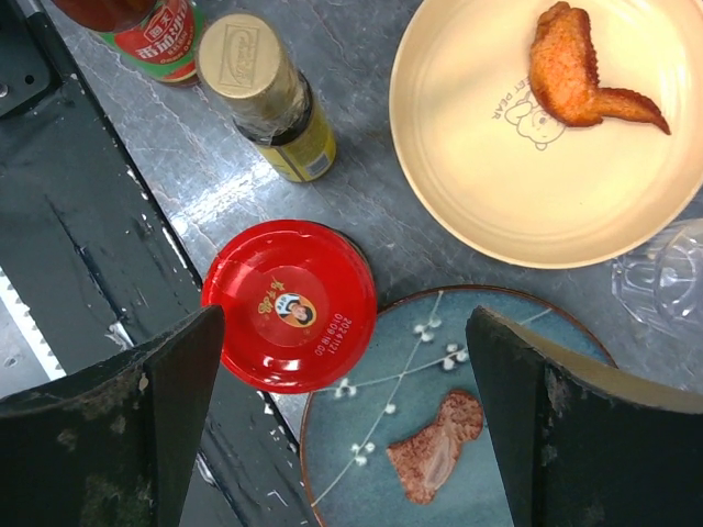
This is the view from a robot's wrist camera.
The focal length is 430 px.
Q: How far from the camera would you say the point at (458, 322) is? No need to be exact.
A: 27cm.
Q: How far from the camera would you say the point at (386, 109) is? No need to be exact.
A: 29cm.
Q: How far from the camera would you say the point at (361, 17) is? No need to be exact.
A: 28cm.
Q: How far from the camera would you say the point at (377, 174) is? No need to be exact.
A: 29cm.
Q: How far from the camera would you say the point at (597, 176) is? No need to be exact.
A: 28cm.
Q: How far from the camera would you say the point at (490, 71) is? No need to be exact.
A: 28cm.
